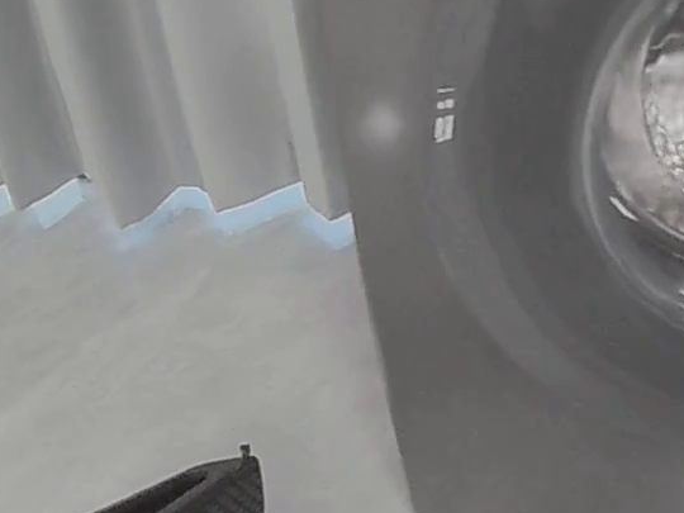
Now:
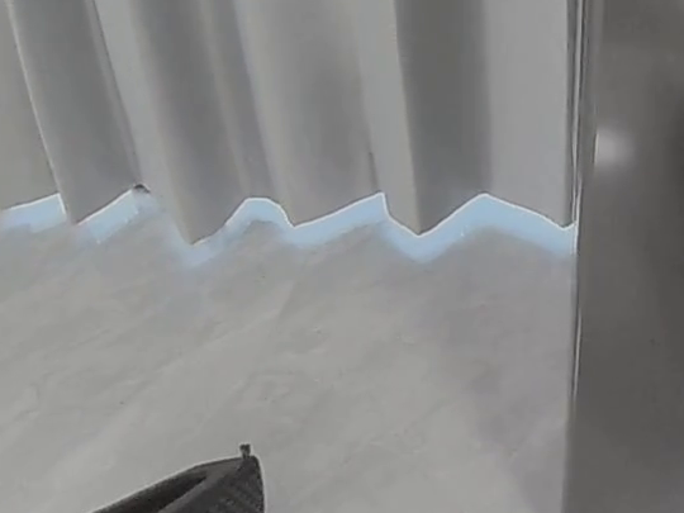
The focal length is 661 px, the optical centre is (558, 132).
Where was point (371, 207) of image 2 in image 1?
[292, 195]
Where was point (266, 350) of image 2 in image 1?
[177, 327]
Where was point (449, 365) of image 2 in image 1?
[341, 345]
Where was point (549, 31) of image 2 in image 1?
hidden
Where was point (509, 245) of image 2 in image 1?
hidden
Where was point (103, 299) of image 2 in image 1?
[38, 280]
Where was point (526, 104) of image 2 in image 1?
hidden
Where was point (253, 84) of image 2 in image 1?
[176, 77]
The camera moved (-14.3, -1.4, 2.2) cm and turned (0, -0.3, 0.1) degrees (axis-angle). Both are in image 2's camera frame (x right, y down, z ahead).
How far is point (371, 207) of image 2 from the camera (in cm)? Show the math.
Same point in image 1: (292, 195)
Lens distortion: too large to triangulate
Estimated depth ≈ 109.9 cm
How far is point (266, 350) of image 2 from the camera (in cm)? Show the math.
Same point in image 1: (177, 327)
Lens distortion: too large to triangulate
Estimated depth ≈ 80.8 cm
